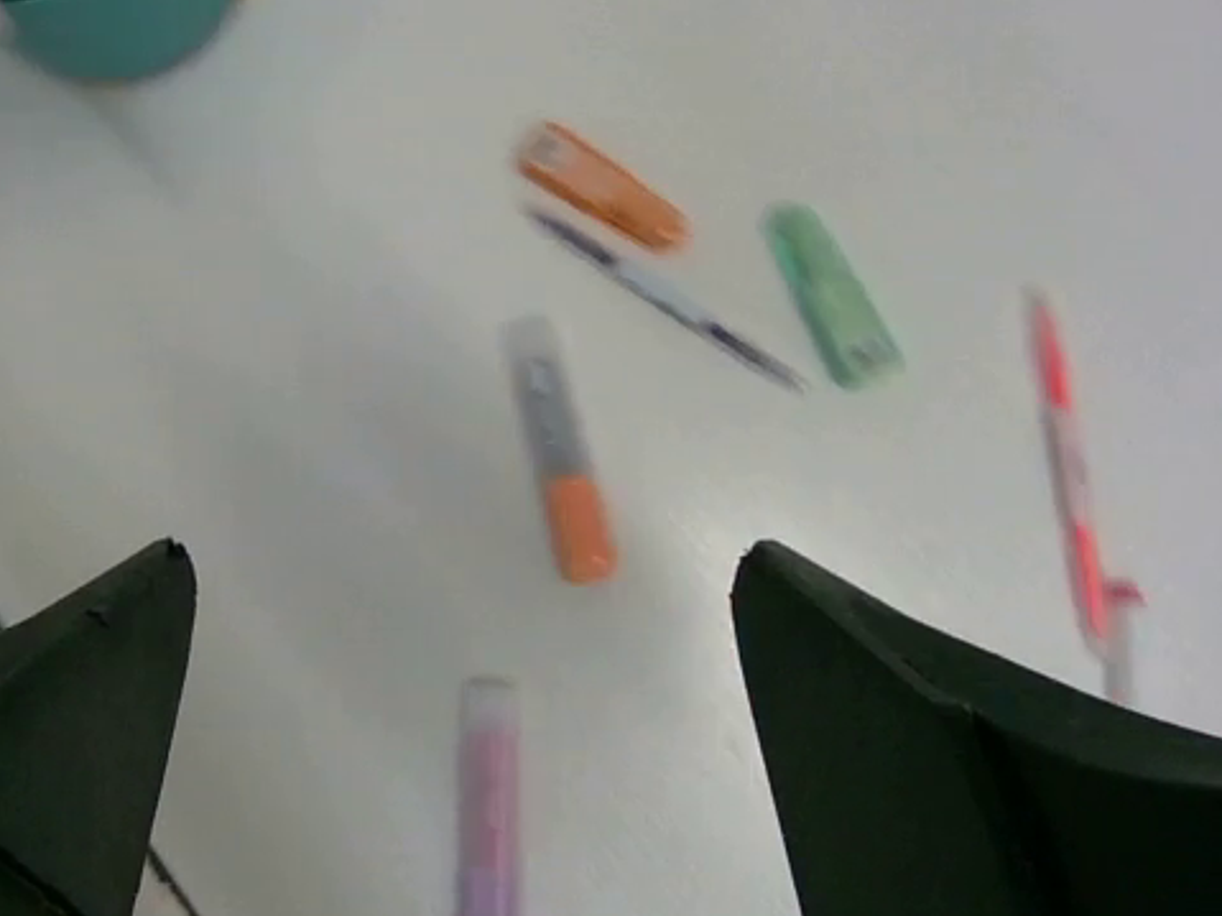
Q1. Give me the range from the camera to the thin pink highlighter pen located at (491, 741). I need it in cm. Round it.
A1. Around 43 centimeters.

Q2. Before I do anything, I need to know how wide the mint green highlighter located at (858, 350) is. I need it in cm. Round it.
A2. Around 3 centimeters.

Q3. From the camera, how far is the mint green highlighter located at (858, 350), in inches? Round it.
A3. Around 17 inches.

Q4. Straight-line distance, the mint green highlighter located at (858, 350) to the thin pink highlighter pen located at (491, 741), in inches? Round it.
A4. Around 9 inches.

